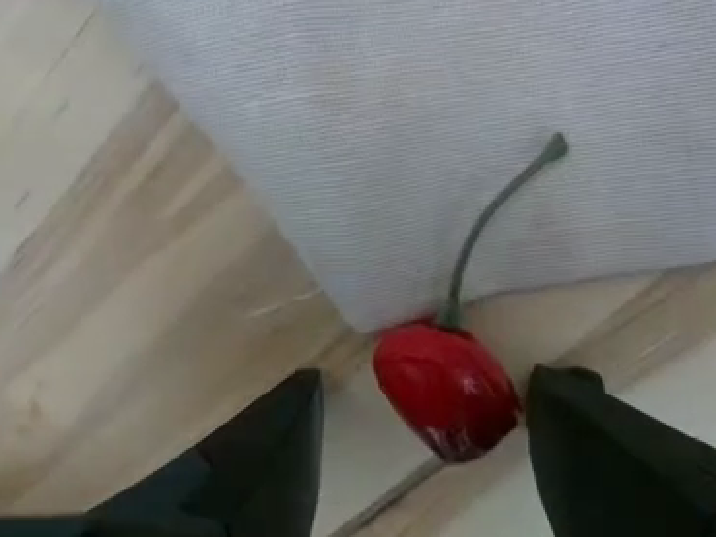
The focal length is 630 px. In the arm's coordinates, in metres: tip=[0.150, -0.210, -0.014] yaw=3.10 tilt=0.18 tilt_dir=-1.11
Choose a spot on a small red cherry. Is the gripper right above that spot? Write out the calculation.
Small red cherry: pixel (447, 388)
Where the gripper would land: (419, 393)
Error right in the picture ≈ 0.005 m
Error up in the picture ≈ 0.006 m
Picture right, in the arm's axes = (cos(yaw), sin(yaw)) = (cos(3.10), sin(3.10)) = (-0.999, 0.042)
Picture up, in the arm's axes = (-sin(yaw), cos(yaw)) = (-0.042, -0.999)
Move = error right * picture right + error up * picture up = 0.005 * (-0.999, 0.042) + 0.006 * (-0.042, -0.999) = (-0.005, -0.006) m
Goal = tip + move = (0.150, -0.210) + (-0.005, -0.006) = (0.145, -0.216) m
Length of the move = sqrt((-0.005)^2 + (-0.006)^2) = 0.008 m
Lined up (within 0.02 m)? 0.008 < 0.02, so yes
